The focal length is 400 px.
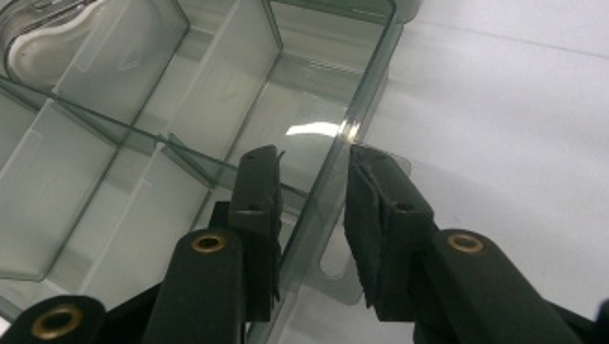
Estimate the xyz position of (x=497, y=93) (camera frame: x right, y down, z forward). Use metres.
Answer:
(0.070, -0.029, 0.150)

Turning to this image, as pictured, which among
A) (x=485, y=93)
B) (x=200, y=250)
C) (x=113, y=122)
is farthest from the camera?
(x=485, y=93)

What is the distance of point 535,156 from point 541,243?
0.030 meters

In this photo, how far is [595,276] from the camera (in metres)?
0.126

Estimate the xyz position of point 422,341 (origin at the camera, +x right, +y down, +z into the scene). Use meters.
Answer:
(0.021, 0.030, 0.073)

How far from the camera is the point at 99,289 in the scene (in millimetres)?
109

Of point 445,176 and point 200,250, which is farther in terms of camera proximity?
point 445,176

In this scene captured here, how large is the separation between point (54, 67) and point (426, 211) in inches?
5.73

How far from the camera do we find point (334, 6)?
12.6 cm

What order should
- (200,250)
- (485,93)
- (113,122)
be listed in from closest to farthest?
(200,250), (113,122), (485,93)

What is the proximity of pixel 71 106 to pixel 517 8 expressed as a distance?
169mm

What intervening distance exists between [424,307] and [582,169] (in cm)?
9.7

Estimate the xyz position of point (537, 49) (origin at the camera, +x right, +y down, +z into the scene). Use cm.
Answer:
(8.6, -4.6, 15.3)

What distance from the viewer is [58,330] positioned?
0.174ft

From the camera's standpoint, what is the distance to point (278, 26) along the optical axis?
0.172 metres

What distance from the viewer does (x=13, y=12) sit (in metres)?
0.147

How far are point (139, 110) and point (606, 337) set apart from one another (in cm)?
16.8

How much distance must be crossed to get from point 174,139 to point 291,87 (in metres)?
0.060

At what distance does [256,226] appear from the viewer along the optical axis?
0.245ft

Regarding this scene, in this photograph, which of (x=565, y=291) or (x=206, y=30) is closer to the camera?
(x=565, y=291)

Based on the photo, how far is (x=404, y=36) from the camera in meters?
0.164

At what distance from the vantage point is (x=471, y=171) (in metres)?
0.142

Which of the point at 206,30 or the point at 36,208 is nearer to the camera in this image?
the point at 36,208
